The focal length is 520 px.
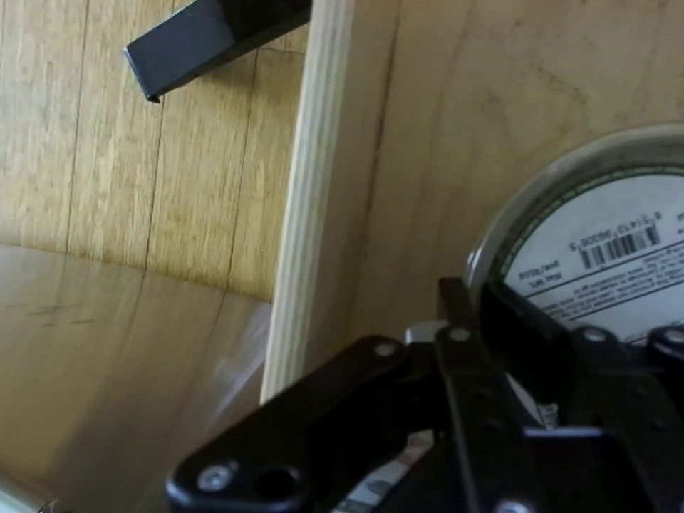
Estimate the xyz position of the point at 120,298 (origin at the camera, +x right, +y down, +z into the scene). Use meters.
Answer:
(-0.299, 0.057, 0.730)

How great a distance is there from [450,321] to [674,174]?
0.260ft

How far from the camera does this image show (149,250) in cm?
88.5

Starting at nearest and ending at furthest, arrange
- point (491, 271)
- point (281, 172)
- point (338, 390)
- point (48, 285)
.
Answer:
point (338, 390) < point (491, 271) < point (48, 285) < point (281, 172)

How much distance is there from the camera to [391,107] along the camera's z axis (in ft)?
0.77

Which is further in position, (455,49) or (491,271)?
(455,49)

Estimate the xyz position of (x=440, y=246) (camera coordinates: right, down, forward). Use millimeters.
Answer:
(45, -5, 236)

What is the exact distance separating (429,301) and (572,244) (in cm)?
9.5

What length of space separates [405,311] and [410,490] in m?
0.16

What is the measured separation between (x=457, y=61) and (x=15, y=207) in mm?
917

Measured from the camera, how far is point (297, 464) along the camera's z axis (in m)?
0.09

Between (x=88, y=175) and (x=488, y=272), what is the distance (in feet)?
2.87

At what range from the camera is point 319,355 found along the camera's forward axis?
0.601ft

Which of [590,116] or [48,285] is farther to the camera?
[48,285]

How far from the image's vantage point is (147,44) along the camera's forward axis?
27.63 inches

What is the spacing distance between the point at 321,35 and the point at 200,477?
121 mm

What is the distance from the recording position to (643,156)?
145 mm

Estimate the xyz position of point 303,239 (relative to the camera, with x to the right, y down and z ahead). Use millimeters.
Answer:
(-12, -5, 159)

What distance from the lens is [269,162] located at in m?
0.82

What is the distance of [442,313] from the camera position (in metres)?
0.15

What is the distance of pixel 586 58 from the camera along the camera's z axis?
21.5cm

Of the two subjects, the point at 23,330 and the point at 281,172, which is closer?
the point at 23,330

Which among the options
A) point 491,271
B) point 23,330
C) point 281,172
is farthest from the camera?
point 281,172
